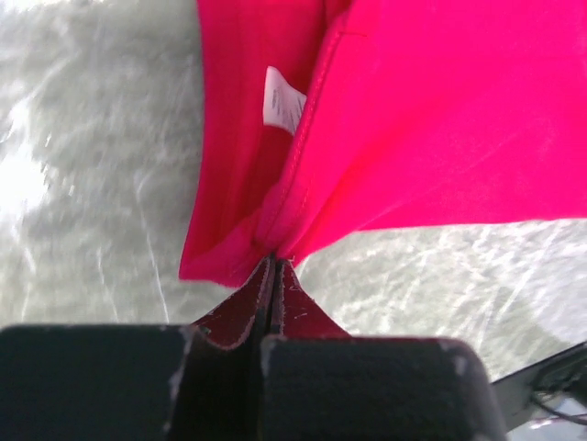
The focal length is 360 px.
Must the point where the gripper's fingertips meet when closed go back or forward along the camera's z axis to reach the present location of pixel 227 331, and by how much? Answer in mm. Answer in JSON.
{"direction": "back", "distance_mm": 75}

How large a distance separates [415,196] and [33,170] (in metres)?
0.197

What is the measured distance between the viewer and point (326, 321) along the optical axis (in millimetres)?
84

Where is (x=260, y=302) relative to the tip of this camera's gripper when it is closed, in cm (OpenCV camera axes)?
(-0.2, 0.3, -5.4)

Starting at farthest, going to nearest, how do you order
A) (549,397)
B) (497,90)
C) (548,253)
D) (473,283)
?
1. (549,397)
2. (548,253)
3. (473,283)
4. (497,90)

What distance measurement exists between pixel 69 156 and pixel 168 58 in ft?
0.179

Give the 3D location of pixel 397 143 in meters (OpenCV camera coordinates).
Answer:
(0.059, -0.044, 0.200)

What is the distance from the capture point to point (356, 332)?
26.5cm

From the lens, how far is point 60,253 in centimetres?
15.2

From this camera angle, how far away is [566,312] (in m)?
0.434

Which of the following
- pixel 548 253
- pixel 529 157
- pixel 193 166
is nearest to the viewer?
pixel 193 166

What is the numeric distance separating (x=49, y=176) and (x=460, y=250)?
271 millimetres

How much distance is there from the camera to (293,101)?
166 mm

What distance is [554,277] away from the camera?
0.379 meters

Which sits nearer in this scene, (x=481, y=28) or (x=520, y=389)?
(x=481, y=28)

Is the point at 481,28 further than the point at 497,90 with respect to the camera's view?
No

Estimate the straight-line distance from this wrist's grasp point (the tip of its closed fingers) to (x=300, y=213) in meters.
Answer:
0.028

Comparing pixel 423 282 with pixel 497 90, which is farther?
pixel 423 282

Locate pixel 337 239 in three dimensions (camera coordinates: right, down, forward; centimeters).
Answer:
(2.7, 1.0, 21.3)

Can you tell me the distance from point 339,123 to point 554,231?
0.287 meters

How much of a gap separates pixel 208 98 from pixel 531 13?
7.49 inches

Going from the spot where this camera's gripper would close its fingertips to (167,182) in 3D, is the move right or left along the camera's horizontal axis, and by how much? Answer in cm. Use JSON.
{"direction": "left", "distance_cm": 5.0}

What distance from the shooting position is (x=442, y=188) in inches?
9.19

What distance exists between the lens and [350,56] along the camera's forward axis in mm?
162

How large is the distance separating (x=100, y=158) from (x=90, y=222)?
0.029m

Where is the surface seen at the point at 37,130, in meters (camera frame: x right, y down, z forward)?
(-0.094, -0.034, 0.131)

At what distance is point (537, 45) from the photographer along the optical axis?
213 millimetres
